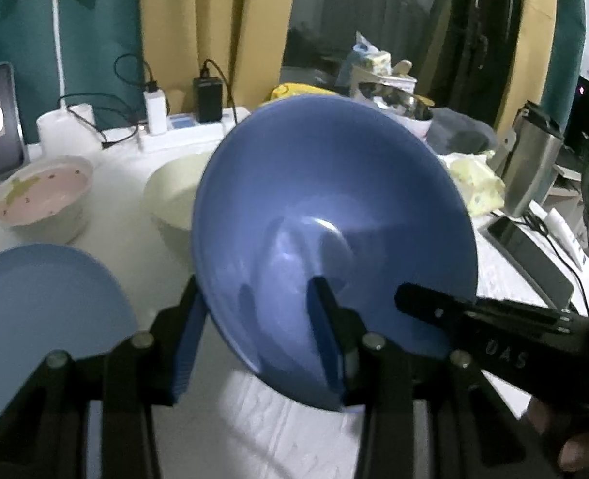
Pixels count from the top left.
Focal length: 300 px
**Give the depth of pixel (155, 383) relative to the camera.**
0.066 metres

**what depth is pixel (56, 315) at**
0.157 metres

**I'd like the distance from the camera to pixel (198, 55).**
0.377 metres

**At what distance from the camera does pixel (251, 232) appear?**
0.173 metres

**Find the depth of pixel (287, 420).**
0.168 metres

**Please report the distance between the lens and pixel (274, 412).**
0.170 metres

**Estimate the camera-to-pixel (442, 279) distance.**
0.173 metres

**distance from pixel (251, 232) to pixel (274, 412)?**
0.119 metres

